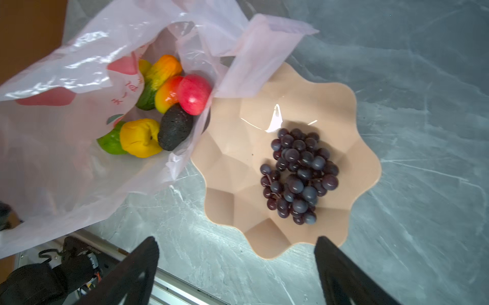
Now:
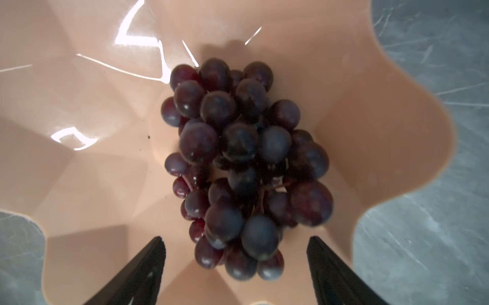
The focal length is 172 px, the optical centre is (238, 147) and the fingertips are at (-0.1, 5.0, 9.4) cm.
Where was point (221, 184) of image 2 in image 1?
[292, 175]
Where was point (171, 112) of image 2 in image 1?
[275, 144]
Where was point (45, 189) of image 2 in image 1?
[211, 166]
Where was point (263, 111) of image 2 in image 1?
[314, 151]
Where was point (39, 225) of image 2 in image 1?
[205, 180]
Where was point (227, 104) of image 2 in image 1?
[302, 145]
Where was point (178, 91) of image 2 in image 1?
[283, 137]
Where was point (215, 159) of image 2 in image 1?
[294, 164]
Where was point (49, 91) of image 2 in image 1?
[225, 128]
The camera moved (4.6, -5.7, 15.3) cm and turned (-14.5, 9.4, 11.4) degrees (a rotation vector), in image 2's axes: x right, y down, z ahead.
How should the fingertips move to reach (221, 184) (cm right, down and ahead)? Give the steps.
In image 1: (292, 175)
Lens distortion: small
Without the rotation = (292, 175) rotated by (14.5, -9.4, -11.4) degrees = (262, 123)
Parallax in y = 123 - 184 = -61 px
Pixels from centre = 123 - 147 = -24 px
Depth = (focal length * move down - pixels from centre * move ahead) / parallax = (172 * (-5.7) - (-24) * 15.3) / (-61) = (-980.4 - (-367.2)) / (-61) = -613.2 / (-61) = 10.1 cm
Right of the camera ≈ -1.0 cm
Down from the camera ≈ 2.0 cm
Offset = (right, down, depth) - fingertips = (-1.0, 2.0, 10.1) - (-0.1, 5.0, 9.4) = (-0.9, -3.0, 0.7) cm
Between the fingers? no
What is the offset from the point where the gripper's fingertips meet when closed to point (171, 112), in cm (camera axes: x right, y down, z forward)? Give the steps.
In image 1: (275, 144)
Lens distortion: small
Without the rotation = (275, 144) rotated by (14.5, -9.4, -11.4) degrees = (241, 95)
Parallax in x = 241 - 171 = 70 px
Pixels from centre = 241 - 238 = 3 px
Depth = (focal length * move right - pixels from centre * move ahead) / parallax = (172 * 4.6 - 3 * 15.3) / 70 = (791.2 - 45.9) / 70 = 745.3 / 70 = 10.6 cm
Right of the camera = (x - centre x) * depth / focal length = (171 - 238) * 10.6 / 172 = -4.1 cm
Down from the camera = (y - centre y) * depth / focal length = (112 - 147) * 10.6 / 172 = -2.2 cm
Offset = (right, down, depth) - fingertips = (-4.1, -2.2, 10.6) - (-0.1, 5.0, 9.4) = (-4.0, -7.2, 1.2) cm
Between the fingers? no
